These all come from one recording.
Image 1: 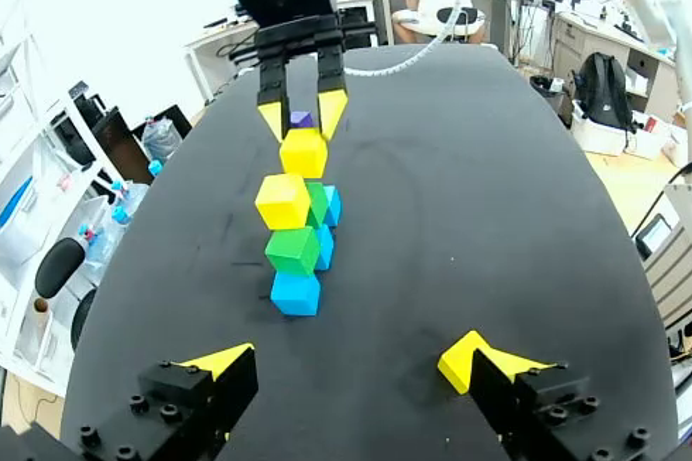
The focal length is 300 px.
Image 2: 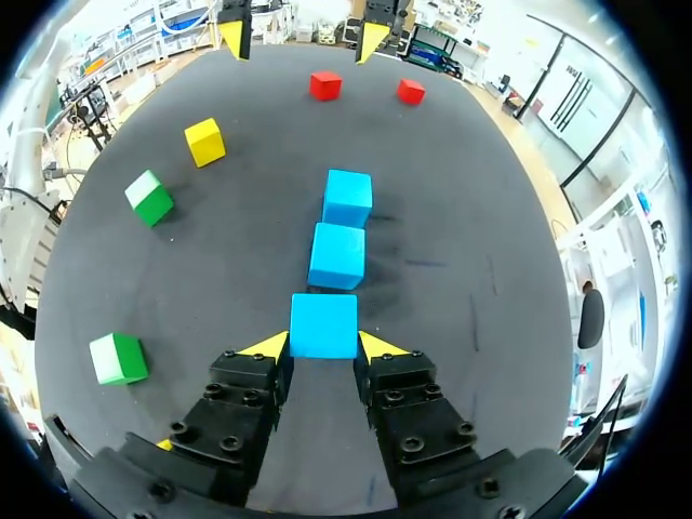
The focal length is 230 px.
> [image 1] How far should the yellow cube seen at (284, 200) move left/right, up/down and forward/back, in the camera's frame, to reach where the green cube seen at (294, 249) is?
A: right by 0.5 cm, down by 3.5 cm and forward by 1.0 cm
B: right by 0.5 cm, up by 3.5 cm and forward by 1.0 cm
A
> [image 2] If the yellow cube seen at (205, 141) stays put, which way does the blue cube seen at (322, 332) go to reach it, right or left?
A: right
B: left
B
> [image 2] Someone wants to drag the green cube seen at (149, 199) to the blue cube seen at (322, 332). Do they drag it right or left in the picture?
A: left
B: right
B
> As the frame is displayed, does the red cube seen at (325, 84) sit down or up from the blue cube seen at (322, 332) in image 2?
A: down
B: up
B
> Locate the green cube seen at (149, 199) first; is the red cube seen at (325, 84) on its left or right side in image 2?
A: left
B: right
B
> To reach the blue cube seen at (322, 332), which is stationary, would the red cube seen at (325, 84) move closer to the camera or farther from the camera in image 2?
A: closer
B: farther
A
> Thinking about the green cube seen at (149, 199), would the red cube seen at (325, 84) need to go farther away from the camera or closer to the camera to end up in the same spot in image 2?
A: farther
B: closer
B
